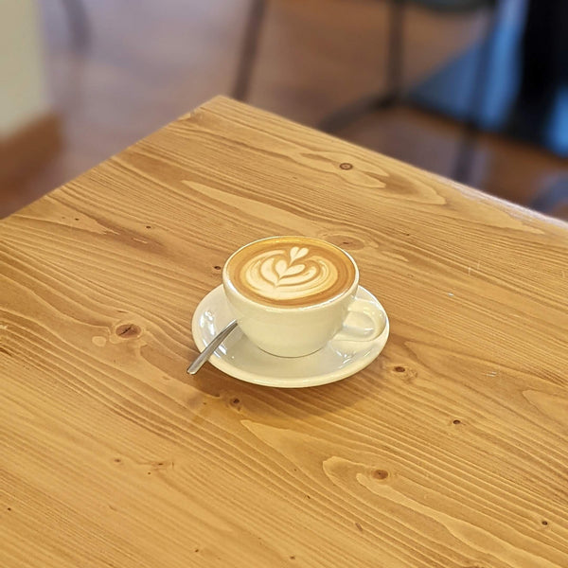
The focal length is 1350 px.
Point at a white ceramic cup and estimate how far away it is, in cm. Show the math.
Position in the image: (304, 319)
Edges: (236, 317), (385, 323)
Size in pixels = sqrt((385 - 236)**2 + (323 - 317)**2) = 149 px
Real size ~ 10.7 cm
Depth = focal length * real size / size in pixels = 1350 * 10.7 / 149 = 96.9 cm
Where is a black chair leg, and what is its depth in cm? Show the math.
Position in the image: (474, 104)
Edges: (461, 182), (493, 9)
Size in pixels = sqrt((493 - 461)**2 + (182 - 9)**2) = 176 px
Real size ~ 31.2 cm
Depth = focal length * real size / size in pixels = 1350 * 31.2 / 176 = 239.3 cm
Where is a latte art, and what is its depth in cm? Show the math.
Position in the image: (291, 271)
Edges: (225, 270), (355, 272)
Size in pixels = sqrt((355 - 225)**2 + (272 - 270)**2) = 130 px
Real size ~ 9.5 cm
Depth = focal length * real size / size in pixels = 1350 * 9.5 / 130 = 98.7 cm
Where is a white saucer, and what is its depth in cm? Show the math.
Position in the image: (278, 366)
Edges: (193, 338), (369, 363)
Size in pixels = sqrt((369 - 193)**2 + (363 - 338)**2) = 178 px
Real size ~ 13.1 cm
Depth = focal length * real size / size in pixels = 1350 * 13.1 / 178 = 99.4 cm
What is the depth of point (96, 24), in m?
2.909
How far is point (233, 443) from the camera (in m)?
0.941
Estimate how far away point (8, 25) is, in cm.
228.1
